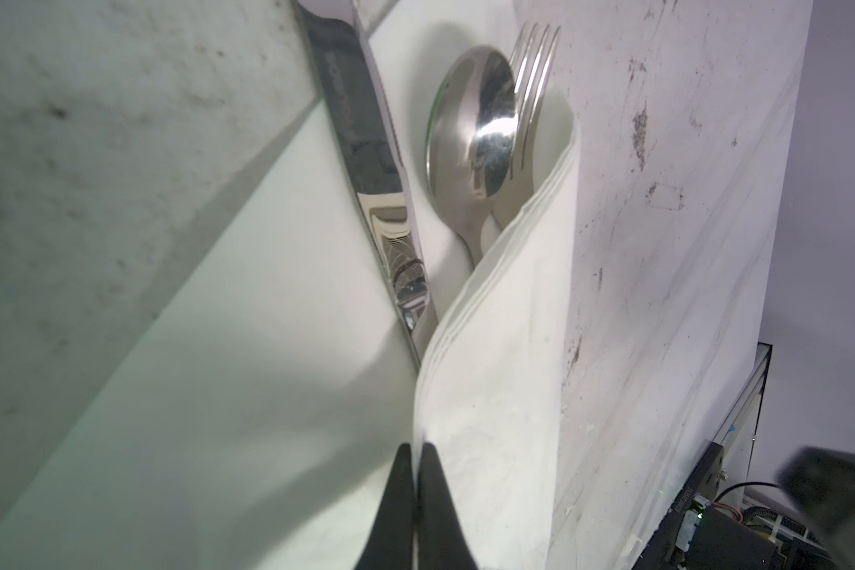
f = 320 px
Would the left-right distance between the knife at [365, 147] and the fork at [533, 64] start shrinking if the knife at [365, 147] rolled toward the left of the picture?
no
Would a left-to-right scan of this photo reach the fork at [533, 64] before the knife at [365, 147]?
no
